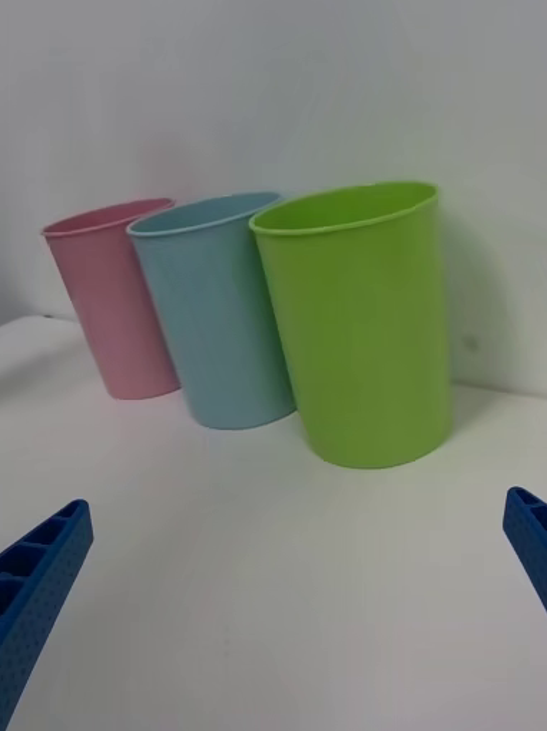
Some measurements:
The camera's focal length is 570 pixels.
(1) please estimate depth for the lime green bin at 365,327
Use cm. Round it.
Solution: 44 cm
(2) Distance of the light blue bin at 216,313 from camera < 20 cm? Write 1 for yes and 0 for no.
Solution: 0
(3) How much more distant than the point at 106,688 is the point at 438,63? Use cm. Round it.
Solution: 10 cm
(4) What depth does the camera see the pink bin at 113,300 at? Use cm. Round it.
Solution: 66 cm
